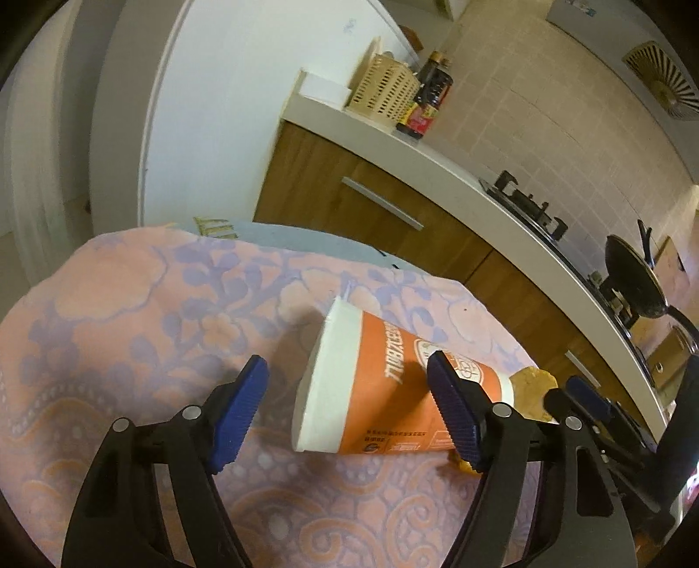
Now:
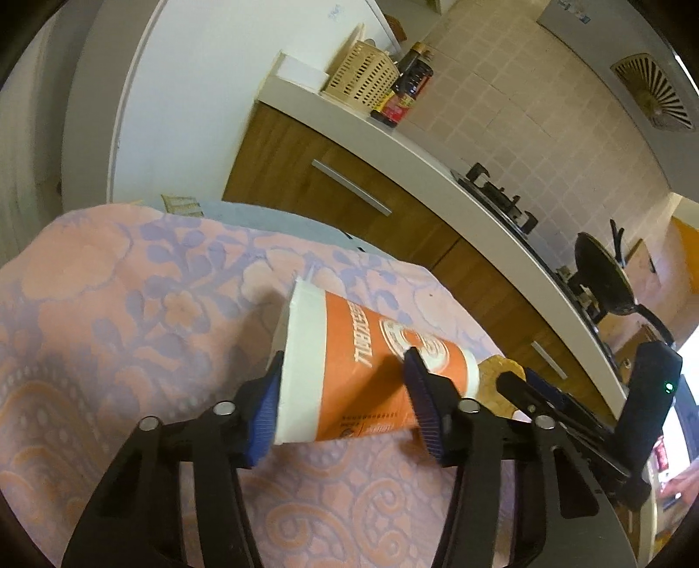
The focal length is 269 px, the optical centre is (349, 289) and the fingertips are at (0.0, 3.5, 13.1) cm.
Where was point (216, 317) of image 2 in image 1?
[254, 338]
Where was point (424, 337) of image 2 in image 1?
[459, 357]
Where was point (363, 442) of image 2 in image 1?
[399, 459]
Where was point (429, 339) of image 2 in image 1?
[463, 359]
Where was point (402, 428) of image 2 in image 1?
[436, 448]
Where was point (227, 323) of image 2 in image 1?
[265, 343]
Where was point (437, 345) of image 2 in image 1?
[471, 365]
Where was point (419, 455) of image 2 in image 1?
[453, 471]
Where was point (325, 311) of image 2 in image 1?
[360, 330]
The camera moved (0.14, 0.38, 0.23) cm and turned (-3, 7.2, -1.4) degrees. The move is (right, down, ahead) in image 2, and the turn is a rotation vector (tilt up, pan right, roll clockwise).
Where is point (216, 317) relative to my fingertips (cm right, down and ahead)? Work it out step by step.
In image 1: (254, 338)
Lens distortion: small
Without the rotation = (254, 338) rotated by (3, -7.2, 1.4) degrees = (214, 323)
Disparity in y = 323 - 317 = 6 px, too small to triangulate
Estimated depth ~ 14.4 cm
Right of the camera ~ -7.8 cm
Down from the camera ~ 1.7 cm
From the fingertips = (right, down, depth) - fingertips = (-7.8, 1.7, 14.4) - (0.0, 3.5, 13.1) = (-7.8, -1.8, 1.3) cm
Between the fingers? no
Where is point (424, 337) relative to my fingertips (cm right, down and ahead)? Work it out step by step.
In image 1: (459, 357)
Lens distortion: small
Without the rotation = (459, 357) rotated by (3, -7.2, 1.4) degrees = (419, 342)
Disparity in x = 419 - 424 = -5 px, too small to triangulate
Estimated depth ~ 14.9 cm
Right of the camera ~ 4.3 cm
Down from the camera ~ 2.7 cm
From the fingertips = (right, down, depth) - fingertips = (4.3, 2.7, 14.9) - (0.0, 3.5, 13.1) = (4.3, -0.8, 1.8) cm
Between the fingers? no
